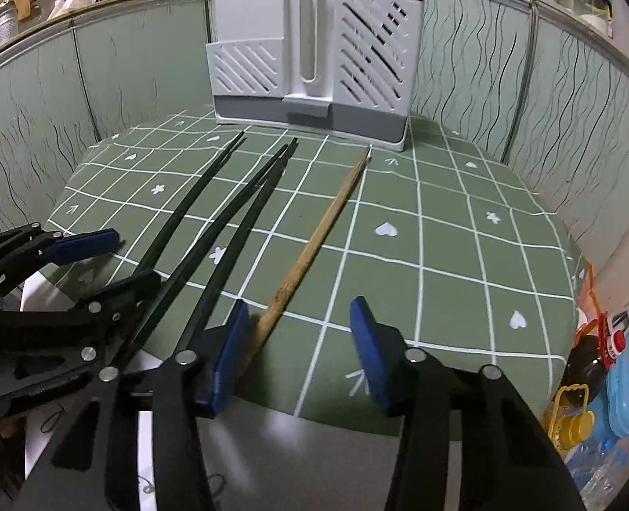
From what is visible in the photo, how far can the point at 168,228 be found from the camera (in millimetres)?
173

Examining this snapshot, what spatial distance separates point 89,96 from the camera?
41.7 cm

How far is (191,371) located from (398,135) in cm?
27.2

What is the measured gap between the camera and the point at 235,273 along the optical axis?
151 mm

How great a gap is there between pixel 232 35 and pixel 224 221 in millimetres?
245

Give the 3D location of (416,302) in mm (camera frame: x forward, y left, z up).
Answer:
(143, -57, -26)

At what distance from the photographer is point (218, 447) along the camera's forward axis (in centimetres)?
9.0

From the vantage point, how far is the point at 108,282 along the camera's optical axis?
143 mm

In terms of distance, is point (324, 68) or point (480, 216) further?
point (324, 68)

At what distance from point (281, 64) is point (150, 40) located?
2.078 feet

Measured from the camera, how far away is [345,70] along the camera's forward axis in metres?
0.218

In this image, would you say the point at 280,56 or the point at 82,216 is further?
the point at 280,56

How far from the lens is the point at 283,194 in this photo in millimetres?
201

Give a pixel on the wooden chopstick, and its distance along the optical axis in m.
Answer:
(322, 233), 0.172 m

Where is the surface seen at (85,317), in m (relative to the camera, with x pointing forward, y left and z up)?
(0.088, 0.103, -0.031)

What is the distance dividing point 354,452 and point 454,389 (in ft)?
0.181

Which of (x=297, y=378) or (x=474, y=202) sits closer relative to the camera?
(x=297, y=378)

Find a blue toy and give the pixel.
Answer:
(608, 382)

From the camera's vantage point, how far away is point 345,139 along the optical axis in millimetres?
274
